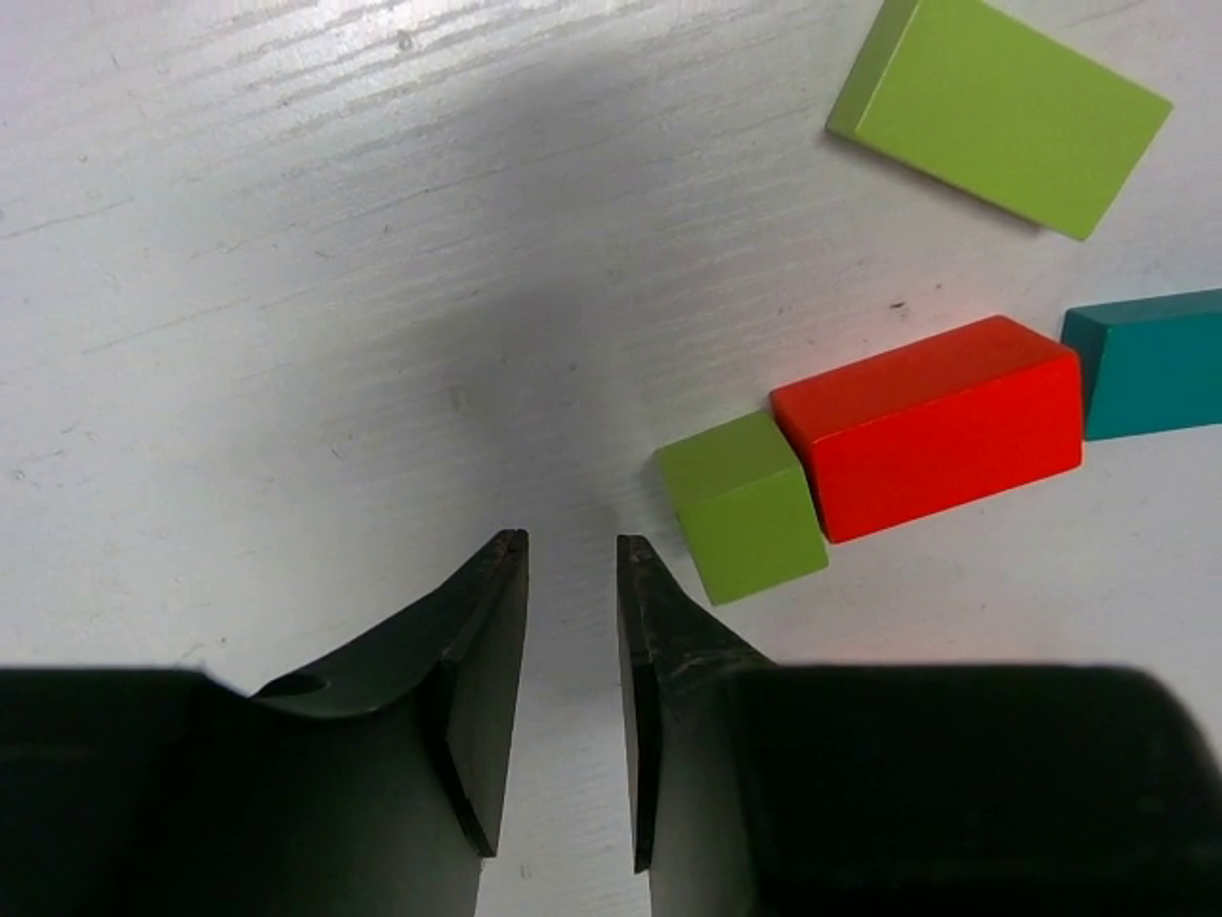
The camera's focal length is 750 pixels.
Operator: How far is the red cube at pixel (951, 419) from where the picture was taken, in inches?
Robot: 5.3
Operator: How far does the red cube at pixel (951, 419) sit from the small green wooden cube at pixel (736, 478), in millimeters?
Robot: 40
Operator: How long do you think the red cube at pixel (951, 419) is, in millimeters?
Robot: 51
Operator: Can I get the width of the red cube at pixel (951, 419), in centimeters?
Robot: 3.3
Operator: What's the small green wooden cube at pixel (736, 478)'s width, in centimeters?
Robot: 2.4
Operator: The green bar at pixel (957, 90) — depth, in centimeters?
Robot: 12.0
